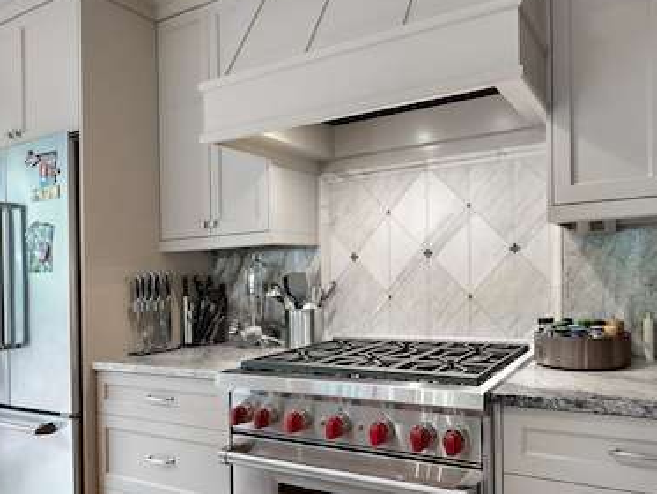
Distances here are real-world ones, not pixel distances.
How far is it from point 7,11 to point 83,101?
2.54 feet

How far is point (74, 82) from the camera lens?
2542mm

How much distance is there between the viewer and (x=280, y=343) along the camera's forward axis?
8.47ft

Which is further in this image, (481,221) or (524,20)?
(481,221)

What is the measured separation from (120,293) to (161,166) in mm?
652

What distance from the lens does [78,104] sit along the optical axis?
8.24 ft

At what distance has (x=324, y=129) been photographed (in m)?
2.52

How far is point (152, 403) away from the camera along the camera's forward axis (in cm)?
224

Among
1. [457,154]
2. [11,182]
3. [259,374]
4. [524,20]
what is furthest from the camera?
[11,182]

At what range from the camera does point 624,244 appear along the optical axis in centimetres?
185

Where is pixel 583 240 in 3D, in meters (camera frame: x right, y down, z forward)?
(0.98, -0.02, 1.94)

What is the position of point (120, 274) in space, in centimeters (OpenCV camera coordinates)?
(-92, 13, 260)

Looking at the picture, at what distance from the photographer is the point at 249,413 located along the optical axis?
6.20 ft

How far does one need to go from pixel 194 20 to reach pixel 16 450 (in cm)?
212

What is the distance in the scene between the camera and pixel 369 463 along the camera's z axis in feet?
5.32

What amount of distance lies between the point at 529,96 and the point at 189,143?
1668mm

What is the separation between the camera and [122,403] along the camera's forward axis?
7.75 ft

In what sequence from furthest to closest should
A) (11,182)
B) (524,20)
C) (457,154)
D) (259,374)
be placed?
1. (11,182)
2. (457,154)
3. (259,374)
4. (524,20)

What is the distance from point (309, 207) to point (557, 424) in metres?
1.61

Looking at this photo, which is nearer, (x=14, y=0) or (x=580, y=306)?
(x=580, y=306)

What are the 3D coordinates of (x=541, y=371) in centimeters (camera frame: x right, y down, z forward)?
(68, 40, 162)

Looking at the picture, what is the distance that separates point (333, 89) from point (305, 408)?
3.48 ft

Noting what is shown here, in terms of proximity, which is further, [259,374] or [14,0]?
[14,0]
